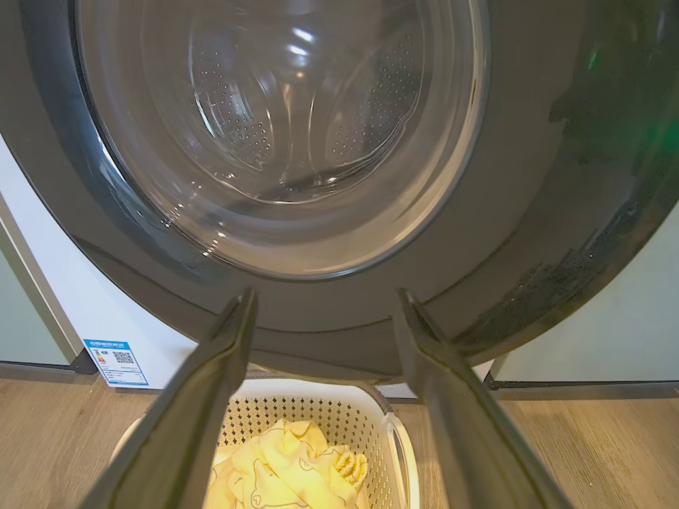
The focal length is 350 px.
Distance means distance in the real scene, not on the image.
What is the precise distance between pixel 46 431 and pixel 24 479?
0.242 ft

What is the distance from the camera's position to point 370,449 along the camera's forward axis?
42.6 centimetres

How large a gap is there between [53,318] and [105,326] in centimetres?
7.6

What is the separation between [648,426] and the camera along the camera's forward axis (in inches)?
22.90

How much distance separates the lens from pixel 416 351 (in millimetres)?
82

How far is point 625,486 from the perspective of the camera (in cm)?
49.9

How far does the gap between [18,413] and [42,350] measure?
161 mm

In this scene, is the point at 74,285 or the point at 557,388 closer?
the point at 74,285

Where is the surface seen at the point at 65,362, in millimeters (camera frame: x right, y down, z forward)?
(-427, 169, 515)

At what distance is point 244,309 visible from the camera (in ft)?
0.300

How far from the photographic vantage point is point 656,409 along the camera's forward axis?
609mm

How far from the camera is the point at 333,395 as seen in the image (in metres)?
0.453

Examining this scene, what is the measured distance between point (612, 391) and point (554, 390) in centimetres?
11.8

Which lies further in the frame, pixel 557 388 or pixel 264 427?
pixel 557 388

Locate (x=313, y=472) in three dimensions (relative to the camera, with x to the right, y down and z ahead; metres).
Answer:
(-0.028, 0.236, 0.375)

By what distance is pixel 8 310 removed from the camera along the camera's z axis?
0.444 metres

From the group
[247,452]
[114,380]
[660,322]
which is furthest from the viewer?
[114,380]
